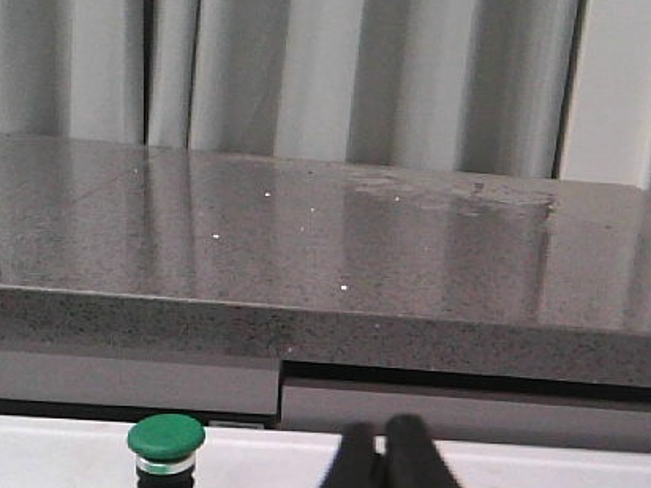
Going straight from the surface at (266, 142) to the surface at (533, 202) covers 0.433 meters.
Going straight from the surface at (78, 419) to the surface at (440, 149) covers 0.723 meters.
Going straight from the surface at (154, 359) to the surface at (383, 109) covers 0.705 meters.
